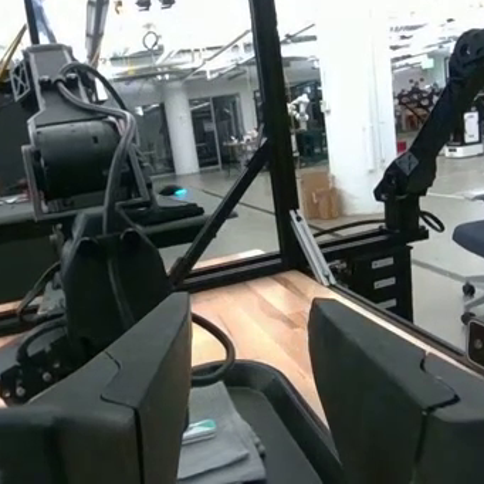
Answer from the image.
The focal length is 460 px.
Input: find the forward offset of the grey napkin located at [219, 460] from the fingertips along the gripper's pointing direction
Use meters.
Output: approximately 0.191 meters
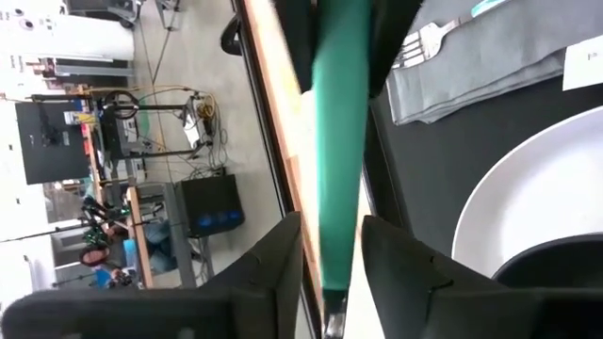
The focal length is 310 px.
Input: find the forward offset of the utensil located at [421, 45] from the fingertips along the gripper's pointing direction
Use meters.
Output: approximately 0.205 meters
